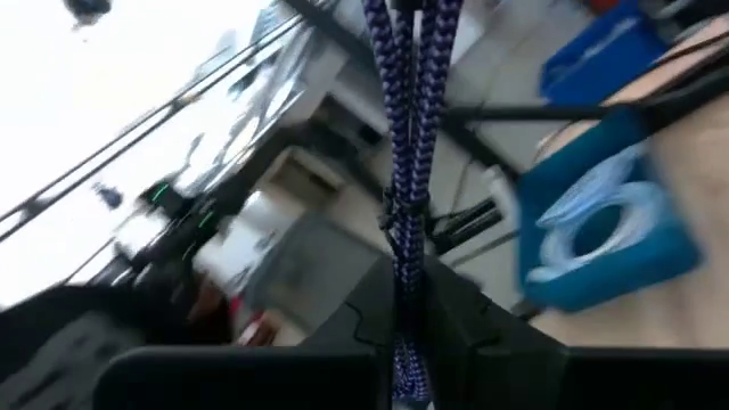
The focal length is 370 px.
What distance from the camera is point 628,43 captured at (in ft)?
5.868

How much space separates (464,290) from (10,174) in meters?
3.567

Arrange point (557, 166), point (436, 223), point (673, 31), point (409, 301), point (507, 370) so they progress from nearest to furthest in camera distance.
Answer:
point (507, 370)
point (409, 301)
point (557, 166)
point (436, 223)
point (673, 31)

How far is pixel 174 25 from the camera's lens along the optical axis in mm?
3065

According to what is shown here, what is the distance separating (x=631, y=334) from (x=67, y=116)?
3.538 m

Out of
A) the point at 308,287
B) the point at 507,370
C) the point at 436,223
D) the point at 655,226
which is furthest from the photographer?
the point at 308,287

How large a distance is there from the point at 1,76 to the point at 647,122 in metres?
3.360

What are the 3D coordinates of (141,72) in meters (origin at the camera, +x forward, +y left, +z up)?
(3.043, 1.870, 1.129)

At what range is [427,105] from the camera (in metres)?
0.074

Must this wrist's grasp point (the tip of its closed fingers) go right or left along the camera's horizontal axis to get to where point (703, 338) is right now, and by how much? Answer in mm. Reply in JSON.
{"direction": "right", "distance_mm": 286}

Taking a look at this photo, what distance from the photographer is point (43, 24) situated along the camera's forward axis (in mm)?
2437

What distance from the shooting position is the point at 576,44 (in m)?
2.196

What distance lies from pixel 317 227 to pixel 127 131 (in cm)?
255.5

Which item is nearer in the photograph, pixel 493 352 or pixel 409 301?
pixel 493 352

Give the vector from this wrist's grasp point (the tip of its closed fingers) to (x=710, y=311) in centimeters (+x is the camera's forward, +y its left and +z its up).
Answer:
(22.0, -30.0, -7.5)

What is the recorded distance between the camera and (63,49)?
8.383 feet

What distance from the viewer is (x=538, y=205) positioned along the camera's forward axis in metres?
0.608

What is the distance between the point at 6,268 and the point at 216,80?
2.221 m

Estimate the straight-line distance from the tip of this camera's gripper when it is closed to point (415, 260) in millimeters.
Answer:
21

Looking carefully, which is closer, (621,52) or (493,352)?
(493,352)

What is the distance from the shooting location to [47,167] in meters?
2.749

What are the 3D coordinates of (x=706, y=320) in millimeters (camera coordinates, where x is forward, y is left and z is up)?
(327, -306, -101)

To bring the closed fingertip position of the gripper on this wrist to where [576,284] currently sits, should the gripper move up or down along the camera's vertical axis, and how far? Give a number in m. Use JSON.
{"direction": "down", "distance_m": 0.068}

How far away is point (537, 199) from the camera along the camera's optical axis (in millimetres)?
614

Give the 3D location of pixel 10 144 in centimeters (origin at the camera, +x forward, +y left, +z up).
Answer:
(250.7, 244.1, 43.7)

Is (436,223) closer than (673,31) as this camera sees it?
Yes

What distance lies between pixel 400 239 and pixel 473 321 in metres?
0.028
